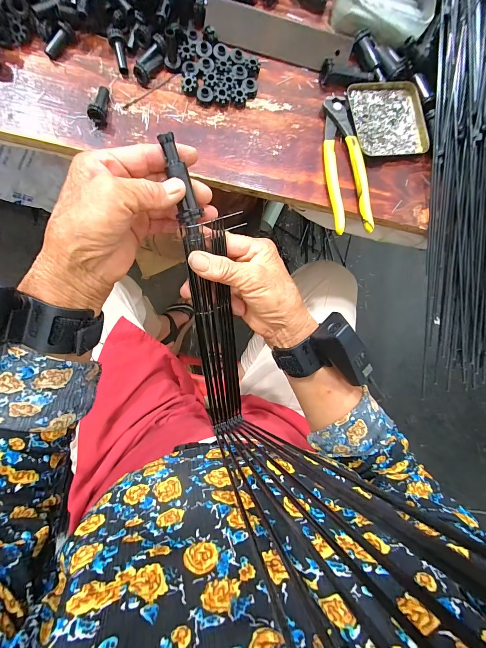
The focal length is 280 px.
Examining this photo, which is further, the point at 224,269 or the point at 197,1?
the point at 197,1

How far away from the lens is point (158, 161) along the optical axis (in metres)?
0.233

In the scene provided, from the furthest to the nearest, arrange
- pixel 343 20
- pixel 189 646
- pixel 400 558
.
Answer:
pixel 343 20, pixel 400 558, pixel 189 646

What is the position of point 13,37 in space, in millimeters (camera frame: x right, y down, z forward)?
(-241, -300, 298)

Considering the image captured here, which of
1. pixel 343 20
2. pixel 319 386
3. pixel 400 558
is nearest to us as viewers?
pixel 400 558

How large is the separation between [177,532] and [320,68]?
0.500 meters

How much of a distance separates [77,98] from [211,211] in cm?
21.5

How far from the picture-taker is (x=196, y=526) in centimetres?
19.3

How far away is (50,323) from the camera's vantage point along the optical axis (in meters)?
0.202

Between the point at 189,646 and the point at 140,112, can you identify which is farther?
the point at 140,112

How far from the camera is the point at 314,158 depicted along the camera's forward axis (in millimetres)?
345

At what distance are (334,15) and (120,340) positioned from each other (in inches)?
20.53

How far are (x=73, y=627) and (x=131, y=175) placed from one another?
27.6cm

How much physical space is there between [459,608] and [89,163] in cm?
34.4

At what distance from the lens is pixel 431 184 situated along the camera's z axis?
1.172 ft

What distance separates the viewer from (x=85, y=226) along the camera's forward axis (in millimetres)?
189

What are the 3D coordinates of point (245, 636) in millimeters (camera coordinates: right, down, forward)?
(1, 153, 140)

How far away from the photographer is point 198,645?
5.36 inches

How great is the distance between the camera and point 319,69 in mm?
351

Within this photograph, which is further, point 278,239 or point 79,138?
point 278,239

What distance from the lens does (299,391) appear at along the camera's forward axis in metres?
0.305

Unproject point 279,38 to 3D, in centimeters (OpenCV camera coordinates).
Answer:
(4.3, -33.7, 33.7)

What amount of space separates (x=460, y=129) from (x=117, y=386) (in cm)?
55.2
